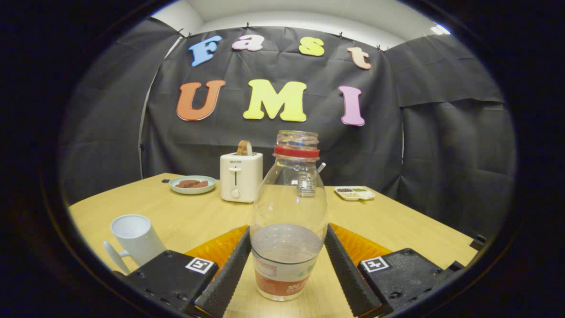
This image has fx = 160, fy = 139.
The distance between the lens and pixel 293,242 is 3.8 in.
From the viewpoint of this photo, the white toaster at pixel 240,176 is 17.3 in away.
The range from the camera to pixel 272,245 is 3.8 in.
Between pixel 206,149 and pixel 281,232, the object deeper in the scene is pixel 206,149.
Pixel 378,81 lies at roughly 33.4 in from the camera.
